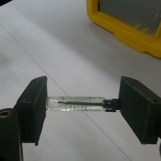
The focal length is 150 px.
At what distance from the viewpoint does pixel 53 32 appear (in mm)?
291

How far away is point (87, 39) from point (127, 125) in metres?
0.16

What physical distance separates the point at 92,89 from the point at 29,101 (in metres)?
0.15

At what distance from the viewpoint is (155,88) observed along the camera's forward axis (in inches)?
7.95

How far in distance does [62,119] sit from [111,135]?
0.06m

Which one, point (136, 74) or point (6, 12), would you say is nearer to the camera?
point (136, 74)

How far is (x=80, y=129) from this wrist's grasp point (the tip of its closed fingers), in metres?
0.09

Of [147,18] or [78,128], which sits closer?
[78,128]

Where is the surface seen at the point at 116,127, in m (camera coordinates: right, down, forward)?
(0.043, 0.056, 0.179)

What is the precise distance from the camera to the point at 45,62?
0.25 meters

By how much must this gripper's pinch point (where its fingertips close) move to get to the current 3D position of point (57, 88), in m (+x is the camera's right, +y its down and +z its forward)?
(-0.036, 0.003, 0.104)

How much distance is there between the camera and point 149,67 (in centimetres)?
22.2

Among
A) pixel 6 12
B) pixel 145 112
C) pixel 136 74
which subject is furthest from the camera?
pixel 6 12

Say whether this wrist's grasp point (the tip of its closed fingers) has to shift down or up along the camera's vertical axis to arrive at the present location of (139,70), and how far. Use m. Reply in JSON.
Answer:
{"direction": "up", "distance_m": 0.024}

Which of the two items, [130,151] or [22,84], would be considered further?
[22,84]

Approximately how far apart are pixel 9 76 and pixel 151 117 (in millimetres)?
226

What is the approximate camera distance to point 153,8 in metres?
0.19

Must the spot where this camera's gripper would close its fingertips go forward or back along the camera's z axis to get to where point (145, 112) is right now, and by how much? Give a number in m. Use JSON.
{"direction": "back", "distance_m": 0.040}

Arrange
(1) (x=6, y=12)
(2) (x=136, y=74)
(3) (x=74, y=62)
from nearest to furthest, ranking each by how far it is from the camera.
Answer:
1. (2) (x=136, y=74)
2. (3) (x=74, y=62)
3. (1) (x=6, y=12)

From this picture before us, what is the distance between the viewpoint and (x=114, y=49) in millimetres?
250

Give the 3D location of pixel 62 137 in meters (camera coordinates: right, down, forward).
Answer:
(-0.022, 0.070, 0.177)

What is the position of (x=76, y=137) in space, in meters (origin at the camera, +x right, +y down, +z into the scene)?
(-0.006, 0.069, 0.176)

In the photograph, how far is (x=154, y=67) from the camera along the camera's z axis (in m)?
0.22

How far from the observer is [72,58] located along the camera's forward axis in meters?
0.25

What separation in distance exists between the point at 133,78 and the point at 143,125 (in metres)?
0.15

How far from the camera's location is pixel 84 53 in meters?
0.25

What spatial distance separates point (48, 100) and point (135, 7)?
200 mm
